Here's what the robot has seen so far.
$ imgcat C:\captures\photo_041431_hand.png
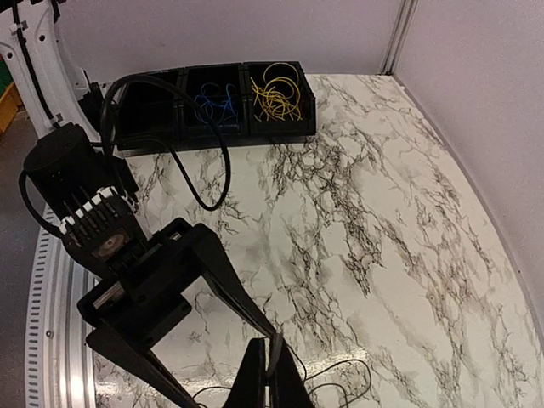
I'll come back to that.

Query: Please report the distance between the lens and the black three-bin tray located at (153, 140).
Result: ~48.9 cm
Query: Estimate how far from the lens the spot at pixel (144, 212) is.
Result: ~44.1 cm
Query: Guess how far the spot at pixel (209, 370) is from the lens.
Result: ~31.5 cm
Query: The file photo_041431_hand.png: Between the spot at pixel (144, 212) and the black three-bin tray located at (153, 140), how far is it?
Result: ~13.4 cm
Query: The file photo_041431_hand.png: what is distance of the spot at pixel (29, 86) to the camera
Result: ~19.1 cm
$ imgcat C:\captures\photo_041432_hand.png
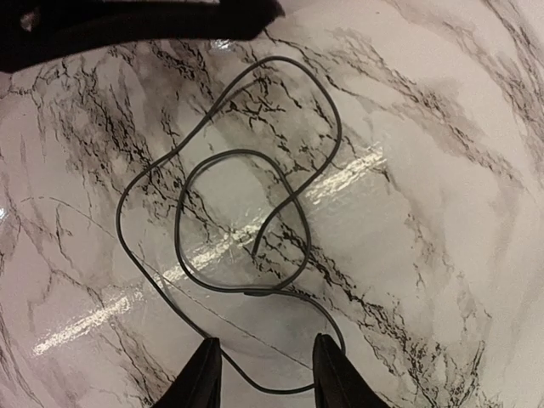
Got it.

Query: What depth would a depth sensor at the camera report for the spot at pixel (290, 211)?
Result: ~12.7 cm
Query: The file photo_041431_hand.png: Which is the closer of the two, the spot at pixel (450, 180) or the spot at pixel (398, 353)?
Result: the spot at pixel (398, 353)
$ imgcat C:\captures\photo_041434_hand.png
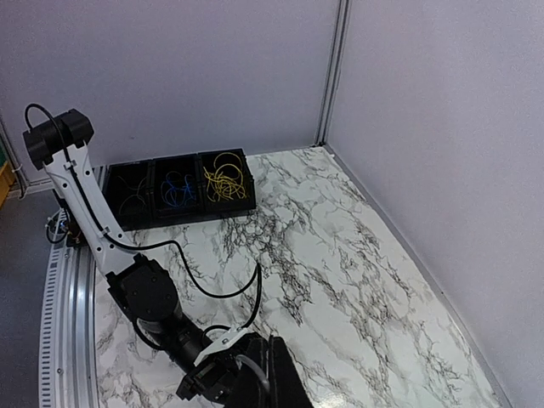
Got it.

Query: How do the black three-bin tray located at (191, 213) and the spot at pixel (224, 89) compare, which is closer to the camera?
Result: the black three-bin tray located at (191, 213)
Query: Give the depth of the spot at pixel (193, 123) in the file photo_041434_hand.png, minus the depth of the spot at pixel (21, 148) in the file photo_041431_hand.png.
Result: 32.3 cm
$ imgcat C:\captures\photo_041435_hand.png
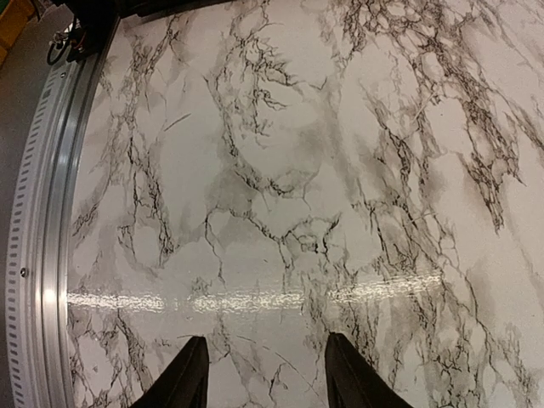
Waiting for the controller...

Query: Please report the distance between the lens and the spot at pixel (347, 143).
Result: ~22.3 cm
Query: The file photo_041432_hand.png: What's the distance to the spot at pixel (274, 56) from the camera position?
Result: ~13.1 cm
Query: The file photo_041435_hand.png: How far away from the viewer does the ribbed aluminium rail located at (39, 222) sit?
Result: ~26.2 cm
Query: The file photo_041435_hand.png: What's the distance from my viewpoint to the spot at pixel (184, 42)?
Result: ~29.3 cm
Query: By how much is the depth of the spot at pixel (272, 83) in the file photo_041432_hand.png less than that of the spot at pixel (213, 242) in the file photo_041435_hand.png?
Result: 8.8 cm
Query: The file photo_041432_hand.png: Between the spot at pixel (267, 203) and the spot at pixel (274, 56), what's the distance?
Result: ~7.2 cm
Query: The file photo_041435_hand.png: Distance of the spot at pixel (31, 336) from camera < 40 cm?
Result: yes
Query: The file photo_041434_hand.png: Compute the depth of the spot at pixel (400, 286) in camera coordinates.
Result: ~57.8 cm
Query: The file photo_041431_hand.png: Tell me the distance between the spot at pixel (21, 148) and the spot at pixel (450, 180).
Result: ~95.6 cm
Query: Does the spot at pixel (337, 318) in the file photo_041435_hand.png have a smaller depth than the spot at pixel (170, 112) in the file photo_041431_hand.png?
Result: yes
